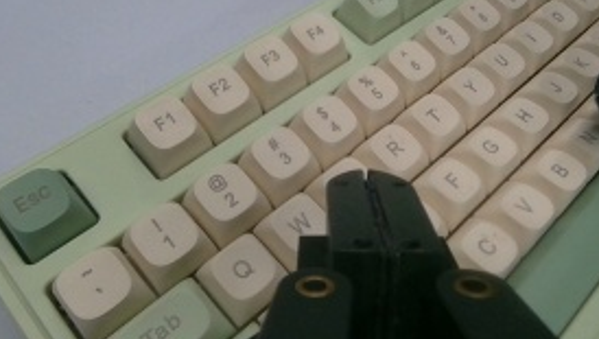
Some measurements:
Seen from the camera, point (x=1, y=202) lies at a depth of 11.6 cm.
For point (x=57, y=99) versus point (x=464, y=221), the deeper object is point (x=57, y=99).
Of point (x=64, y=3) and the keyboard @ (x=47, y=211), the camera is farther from point (x=64, y=3).
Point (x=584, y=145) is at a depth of 14.6 cm.
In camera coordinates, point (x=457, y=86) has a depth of 15.4 cm.
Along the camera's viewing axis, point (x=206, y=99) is 13.8 cm out.
